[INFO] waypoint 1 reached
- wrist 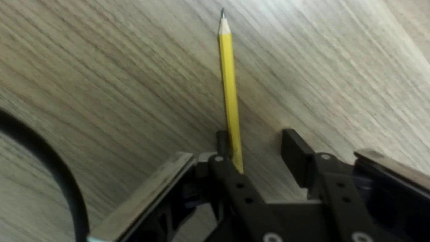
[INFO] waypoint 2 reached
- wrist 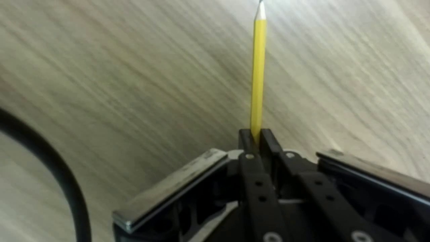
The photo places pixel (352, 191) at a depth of 11.0 centimeters.
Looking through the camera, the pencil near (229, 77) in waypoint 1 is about 15.3 centimeters away.
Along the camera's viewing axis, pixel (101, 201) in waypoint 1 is 19.0 centimeters out.
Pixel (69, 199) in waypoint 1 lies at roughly 18.6 centimeters from the camera.
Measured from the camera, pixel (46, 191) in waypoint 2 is 28.2 centimeters away.
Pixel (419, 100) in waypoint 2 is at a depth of 22.0 centimeters.
